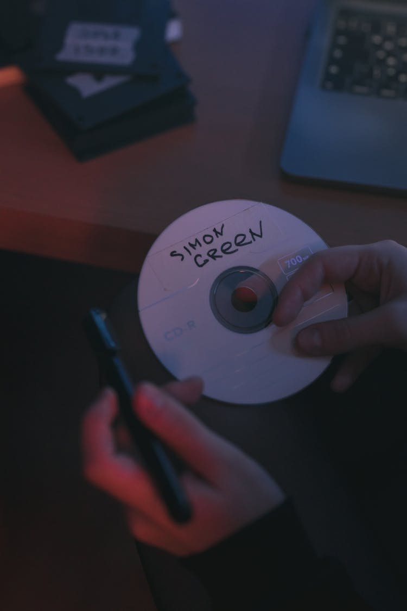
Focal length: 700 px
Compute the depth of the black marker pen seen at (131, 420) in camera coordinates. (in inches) 14.1 inches
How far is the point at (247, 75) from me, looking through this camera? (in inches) 19.5 inches
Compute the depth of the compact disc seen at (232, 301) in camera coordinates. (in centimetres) 42.8 centimetres
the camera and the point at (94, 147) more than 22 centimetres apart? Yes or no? yes
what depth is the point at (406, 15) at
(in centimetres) 49.9 centimetres
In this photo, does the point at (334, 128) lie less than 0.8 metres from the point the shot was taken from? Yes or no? yes
